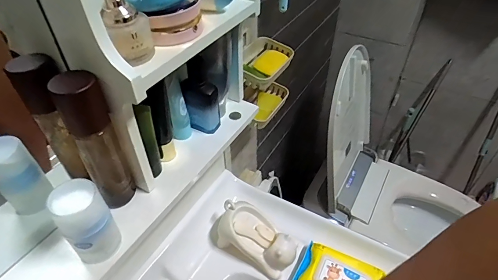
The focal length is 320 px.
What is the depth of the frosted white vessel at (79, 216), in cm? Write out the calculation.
Edge pixels: (62, 183), (107, 259)
True size ≈ 9.3 cm
Size in the image = √((107 − 62)² + (259 − 183)²) = 88 px
Depth = focal length × true size ÷ size in the image = 320 × 9.3 ÷ 88 = 33.8 cm
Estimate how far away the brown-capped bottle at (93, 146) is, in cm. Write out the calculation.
Edge pixels: (65, 71), (129, 201)
True size ≈ 15.9 cm
Size in the image = √((129 − 65)² + (201 − 71)²) = 145 px
Depth = focal length × true size ÷ size in the image = 320 × 15.9 ÷ 145 = 35.1 cm
